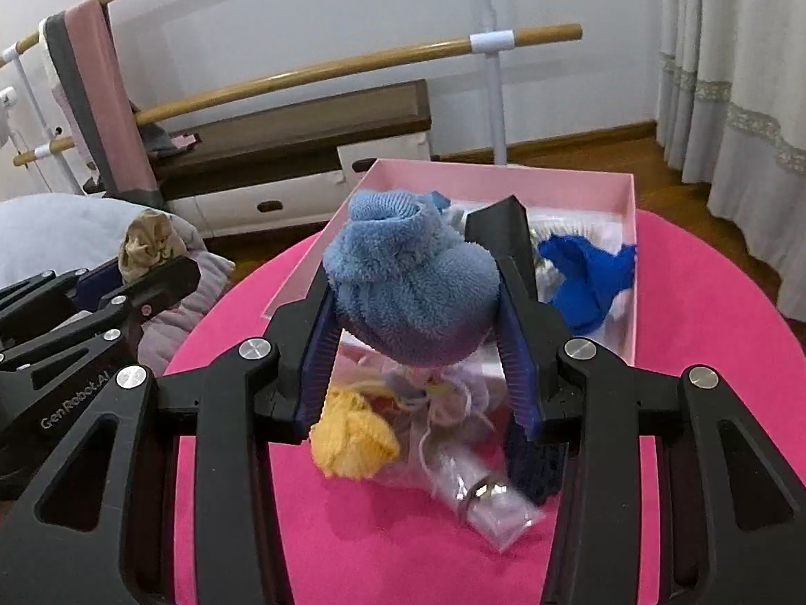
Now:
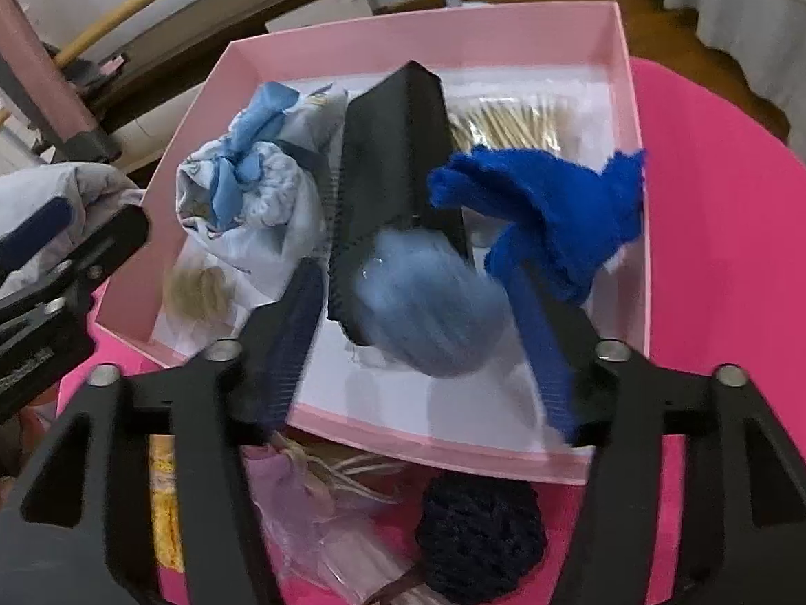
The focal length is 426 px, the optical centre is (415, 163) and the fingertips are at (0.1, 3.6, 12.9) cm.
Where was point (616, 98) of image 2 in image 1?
[626, 233]
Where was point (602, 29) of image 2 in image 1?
[620, 191]
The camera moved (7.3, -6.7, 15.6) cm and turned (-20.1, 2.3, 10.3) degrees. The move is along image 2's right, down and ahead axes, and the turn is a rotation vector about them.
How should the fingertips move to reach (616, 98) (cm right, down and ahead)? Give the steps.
In image 1: (626, 233)
Lens distortion: too large to triangulate
Estimated depth ≈ 22.2 cm
Right of the camera ≈ 11.5 cm
Down from the camera ≈ -3.7 cm
Offset = (right, down, depth) - fingertips = (11.5, -3.7, 22.2) - (0.1, 3.6, 12.9) = (11.4, -7.3, 9.3) cm
Between the fingers? no
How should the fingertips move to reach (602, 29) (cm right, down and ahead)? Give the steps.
In image 1: (620, 191)
Lens distortion: too large to triangulate
Estimated depth ≈ 22.9 cm
Right of the camera ≈ 11.2 cm
Down from the camera ≈ -8.0 cm
Offset = (right, down, depth) - fingertips = (11.2, -8.0, 22.9) - (0.1, 3.6, 12.9) = (11.1, -11.6, 10.0) cm
Between the fingers? no
